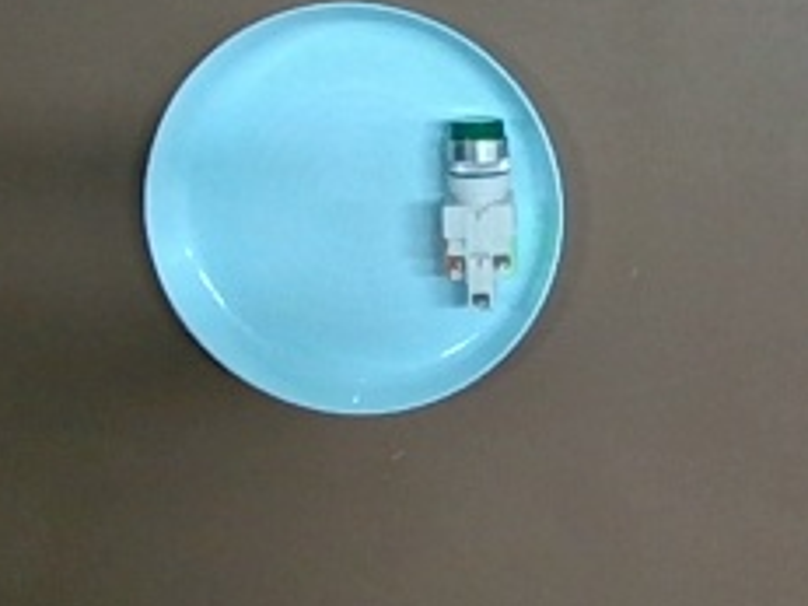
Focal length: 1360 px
Would a 6in slot accommodate the light blue plate widthwise?

no

Give me the depth of the light blue plate. Answer in inches.

24.0in

